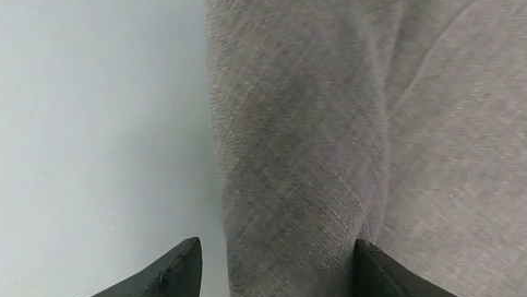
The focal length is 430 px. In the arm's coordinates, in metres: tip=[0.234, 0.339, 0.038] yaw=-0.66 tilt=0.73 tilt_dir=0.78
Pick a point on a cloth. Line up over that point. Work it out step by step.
Cloth: pixel (424, 109)
Spot straight below the gripper: (268, 245)
Offset right in the image ≈ 0.064 m
Offset up in the image ≈ 0.047 m
Image right, in the arm's axes = (cos(yaw), sin(yaw)) = (cos(-0.66), sin(-0.66)) = (0.790, -0.613)
Image up, in the arm's axes = (-sin(yaw), cos(yaw)) = (0.613, 0.790)
Move = offset right · image right + offset up · image up = 0.064 · (0.790, -0.613) + 0.047 · (0.613, 0.790) = (0.079, -0.002) m
New position = tip + move = (0.234, 0.339) + (0.079, -0.002) = (0.313, 0.337) m
Distance to move = √(0.079² + (-0.002)²) = 0.079 m
Lined up to begin with (within 0.02 m)? 0.079 ≥ 0.02, so no
